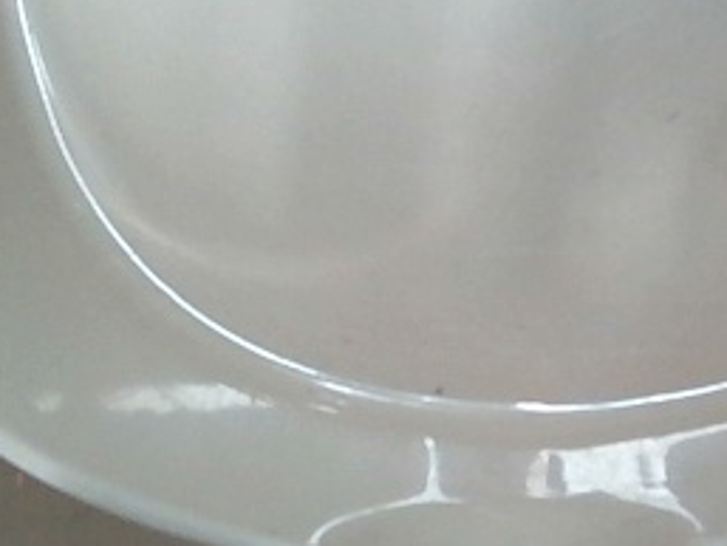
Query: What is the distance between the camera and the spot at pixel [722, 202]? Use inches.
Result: 7.6 inches or so.
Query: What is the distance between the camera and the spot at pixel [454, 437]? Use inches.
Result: 7.3 inches or so.
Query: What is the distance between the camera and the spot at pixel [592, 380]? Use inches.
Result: 7.5 inches or so.
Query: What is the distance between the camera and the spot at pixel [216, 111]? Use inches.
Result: 8.5 inches or so.
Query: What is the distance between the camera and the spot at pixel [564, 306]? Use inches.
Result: 7.8 inches or so.
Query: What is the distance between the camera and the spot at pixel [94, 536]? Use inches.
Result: 19.7 inches or so.
